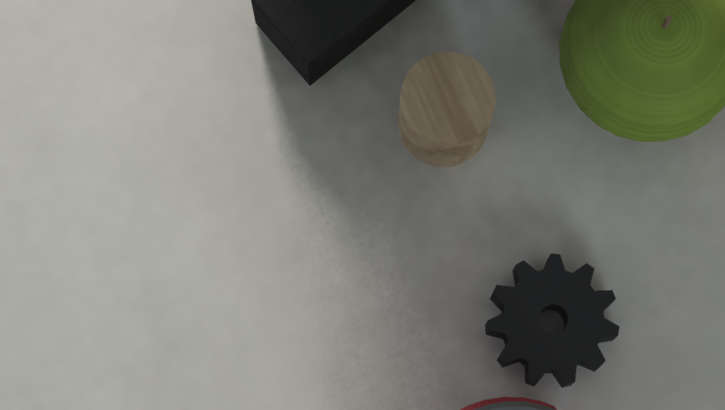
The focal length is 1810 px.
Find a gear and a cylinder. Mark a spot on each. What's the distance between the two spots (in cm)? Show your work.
Gear: at (559, 299), depth ≈ 76.2 cm
Cylinder: at (445, 108), depth ≈ 75.0 cm
Difference in the image plane ≈ 9.3 cm
Depth difference = 76.2 − 75.0 = 1.2 cm
Straight-line distance = √(difference in the image plane² + depth difference²) = √(9.3² + 1.2²) = 9.4 cm
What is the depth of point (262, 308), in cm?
77.8
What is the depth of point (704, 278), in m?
0.781
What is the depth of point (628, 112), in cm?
74.0
